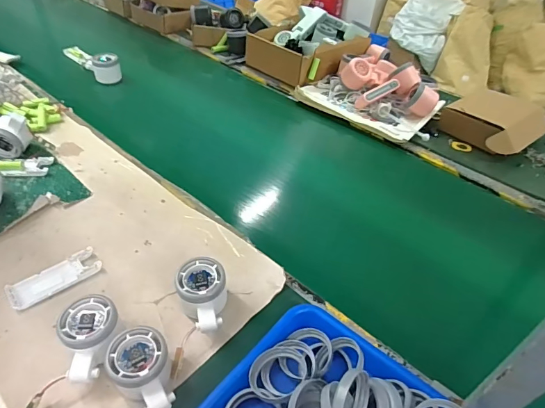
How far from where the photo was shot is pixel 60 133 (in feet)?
2.350

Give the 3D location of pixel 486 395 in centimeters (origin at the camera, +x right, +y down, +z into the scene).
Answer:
(19.4, 17.4, 35.8)

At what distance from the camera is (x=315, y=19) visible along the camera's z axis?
1.013m

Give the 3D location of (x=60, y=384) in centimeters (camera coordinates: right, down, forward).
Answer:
(-21.3, 18.1, 39.8)

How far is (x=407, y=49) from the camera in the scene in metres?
2.161

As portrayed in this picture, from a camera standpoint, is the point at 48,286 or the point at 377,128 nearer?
the point at 48,286

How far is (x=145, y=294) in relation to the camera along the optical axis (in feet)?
1.610

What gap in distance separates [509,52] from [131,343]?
245.0cm

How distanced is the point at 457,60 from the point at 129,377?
2.200 m

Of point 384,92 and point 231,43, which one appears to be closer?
point 384,92

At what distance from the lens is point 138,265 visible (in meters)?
0.521

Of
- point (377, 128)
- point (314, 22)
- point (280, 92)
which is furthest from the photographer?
point (314, 22)

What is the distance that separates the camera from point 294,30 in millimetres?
1018

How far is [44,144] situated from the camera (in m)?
0.661

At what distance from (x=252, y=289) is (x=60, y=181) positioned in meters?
0.358

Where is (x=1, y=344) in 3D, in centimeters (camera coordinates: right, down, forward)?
(-29.3, 15.2, 43.0)

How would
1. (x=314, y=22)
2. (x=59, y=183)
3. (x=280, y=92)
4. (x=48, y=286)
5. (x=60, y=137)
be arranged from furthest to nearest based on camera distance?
1. (x=314, y=22)
2. (x=280, y=92)
3. (x=60, y=137)
4. (x=59, y=183)
5. (x=48, y=286)

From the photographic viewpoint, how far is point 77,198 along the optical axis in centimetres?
59.9

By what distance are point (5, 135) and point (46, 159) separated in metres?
0.069

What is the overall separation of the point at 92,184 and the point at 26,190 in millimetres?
92

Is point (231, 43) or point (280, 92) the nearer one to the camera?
point (280, 92)

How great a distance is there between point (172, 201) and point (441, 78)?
1.947 m

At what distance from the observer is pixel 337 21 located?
101.0cm
